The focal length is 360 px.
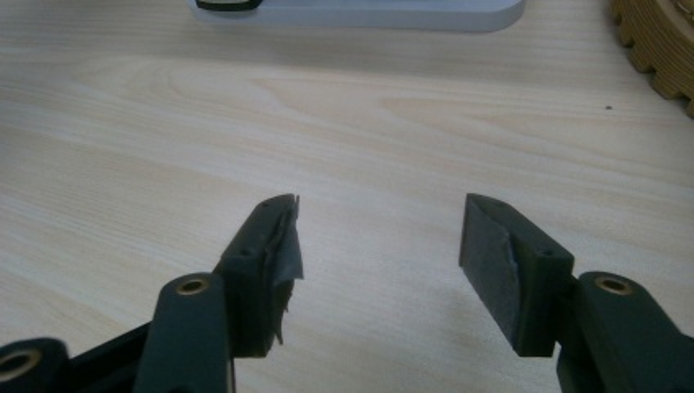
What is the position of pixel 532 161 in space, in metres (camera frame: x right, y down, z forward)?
(0.078, -0.015, 0.148)

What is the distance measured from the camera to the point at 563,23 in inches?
7.05

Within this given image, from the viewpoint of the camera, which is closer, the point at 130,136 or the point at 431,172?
the point at 431,172

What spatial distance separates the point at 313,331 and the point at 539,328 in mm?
86

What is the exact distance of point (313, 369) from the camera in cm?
12.8

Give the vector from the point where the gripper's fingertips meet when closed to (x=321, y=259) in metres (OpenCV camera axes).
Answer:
(-0.019, 0.020, 0.037)

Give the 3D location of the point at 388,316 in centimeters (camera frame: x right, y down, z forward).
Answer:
(1.6, 4.5, 13.2)

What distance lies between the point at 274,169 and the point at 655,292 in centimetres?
15.7

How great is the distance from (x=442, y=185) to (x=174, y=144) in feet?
0.495

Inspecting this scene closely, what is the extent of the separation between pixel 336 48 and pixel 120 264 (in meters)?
0.165

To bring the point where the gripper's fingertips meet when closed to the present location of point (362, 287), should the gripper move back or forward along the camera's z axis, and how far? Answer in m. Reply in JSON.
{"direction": "forward", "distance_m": 0.027}

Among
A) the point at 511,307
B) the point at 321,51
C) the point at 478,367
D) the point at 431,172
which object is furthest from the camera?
the point at 321,51

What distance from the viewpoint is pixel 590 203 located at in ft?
0.440

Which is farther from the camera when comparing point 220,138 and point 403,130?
point 220,138

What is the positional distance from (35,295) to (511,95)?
248 mm

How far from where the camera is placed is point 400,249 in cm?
14.3

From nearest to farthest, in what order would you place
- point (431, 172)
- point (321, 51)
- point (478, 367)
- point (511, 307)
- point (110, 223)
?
point (511, 307), point (478, 367), point (431, 172), point (110, 223), point (321, 51)

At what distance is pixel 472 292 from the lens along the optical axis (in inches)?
5.08

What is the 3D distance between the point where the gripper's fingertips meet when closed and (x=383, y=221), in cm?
3.9

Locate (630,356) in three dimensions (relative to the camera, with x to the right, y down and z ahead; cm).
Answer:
(4.0, 2.3, 5.0)

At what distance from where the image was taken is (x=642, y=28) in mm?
154

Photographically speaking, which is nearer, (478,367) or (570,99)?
(478,367)

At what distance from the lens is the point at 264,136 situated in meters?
0.191

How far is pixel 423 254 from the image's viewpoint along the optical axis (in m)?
0.140

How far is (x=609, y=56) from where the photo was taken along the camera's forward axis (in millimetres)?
164

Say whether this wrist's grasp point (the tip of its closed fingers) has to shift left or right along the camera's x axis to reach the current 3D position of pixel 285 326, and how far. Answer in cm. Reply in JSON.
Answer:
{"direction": "left", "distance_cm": 3.2}

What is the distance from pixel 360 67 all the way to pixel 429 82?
0.135 feet
